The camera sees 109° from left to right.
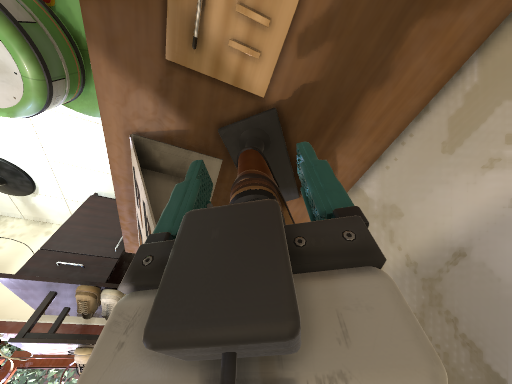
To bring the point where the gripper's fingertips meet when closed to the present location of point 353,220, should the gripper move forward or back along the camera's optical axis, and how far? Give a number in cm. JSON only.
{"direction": "back", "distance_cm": 8.6}

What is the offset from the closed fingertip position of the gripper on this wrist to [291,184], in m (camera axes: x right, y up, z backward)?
(0.095, -0.004, -0.308)

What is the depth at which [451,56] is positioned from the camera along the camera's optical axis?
0.31 metres

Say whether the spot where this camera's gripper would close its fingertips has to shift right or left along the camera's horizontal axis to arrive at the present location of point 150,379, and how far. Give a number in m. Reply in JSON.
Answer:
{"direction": "left", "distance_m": 0.023}

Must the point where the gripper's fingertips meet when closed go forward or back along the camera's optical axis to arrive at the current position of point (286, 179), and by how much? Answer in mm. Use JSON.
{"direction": "forward", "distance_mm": 297}

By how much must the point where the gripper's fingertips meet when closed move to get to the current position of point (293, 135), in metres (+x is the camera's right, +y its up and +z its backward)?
(0.085, 0.099, -0.235)

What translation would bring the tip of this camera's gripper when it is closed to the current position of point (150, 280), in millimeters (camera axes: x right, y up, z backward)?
(-35, -55, 90)

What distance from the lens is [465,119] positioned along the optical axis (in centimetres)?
30.0

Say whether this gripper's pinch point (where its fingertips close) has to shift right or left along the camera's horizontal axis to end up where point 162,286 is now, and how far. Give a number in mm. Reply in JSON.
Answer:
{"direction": "left", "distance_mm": 18}

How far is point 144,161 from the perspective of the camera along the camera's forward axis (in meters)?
0.42

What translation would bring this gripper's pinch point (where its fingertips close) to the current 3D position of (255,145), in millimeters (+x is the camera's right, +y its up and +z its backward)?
(3, 66, -193)

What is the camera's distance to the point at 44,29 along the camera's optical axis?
569 millimetres

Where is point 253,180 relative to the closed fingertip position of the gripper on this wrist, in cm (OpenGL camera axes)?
(0.1, -1.0, -5.3)

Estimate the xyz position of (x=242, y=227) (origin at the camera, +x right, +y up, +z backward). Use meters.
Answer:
(-0.004, -0.010, -0.050)

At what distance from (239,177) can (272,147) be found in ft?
0.66

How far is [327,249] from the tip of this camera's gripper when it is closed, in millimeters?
106

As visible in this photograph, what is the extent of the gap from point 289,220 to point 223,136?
22.2 cm

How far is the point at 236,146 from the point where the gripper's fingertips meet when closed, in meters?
0.25

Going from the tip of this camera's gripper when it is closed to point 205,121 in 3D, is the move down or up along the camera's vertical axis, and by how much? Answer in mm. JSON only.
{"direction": "up", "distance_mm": 119}

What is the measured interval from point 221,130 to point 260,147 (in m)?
0.09
